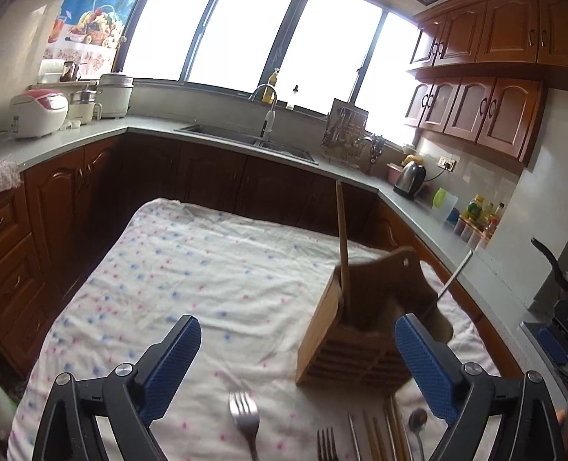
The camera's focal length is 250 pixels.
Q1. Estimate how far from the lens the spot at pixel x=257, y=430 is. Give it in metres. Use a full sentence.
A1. Relative to the camera, the spot at pixel x=257, y=430 sits at a depth of 0.21 meters.

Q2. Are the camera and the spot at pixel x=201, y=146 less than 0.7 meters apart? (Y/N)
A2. N

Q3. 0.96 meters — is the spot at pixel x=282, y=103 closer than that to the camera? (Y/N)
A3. N

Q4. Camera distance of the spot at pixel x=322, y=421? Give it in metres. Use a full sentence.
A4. The spot at pixel x=322, y=421 is at a depth of 0.24 meters.

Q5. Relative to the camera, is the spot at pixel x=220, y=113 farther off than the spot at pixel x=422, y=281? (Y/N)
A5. Y

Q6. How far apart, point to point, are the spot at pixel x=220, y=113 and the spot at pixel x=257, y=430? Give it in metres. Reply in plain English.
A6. Straight-line distance, the spot at pixel x=220, y=113 to the spot at pixel x=257, y=430: 1.93 meters.

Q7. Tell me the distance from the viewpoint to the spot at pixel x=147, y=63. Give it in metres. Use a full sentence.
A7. The spot at pixel x=147, y=63 appears at a camera distance of 1.51 meters.

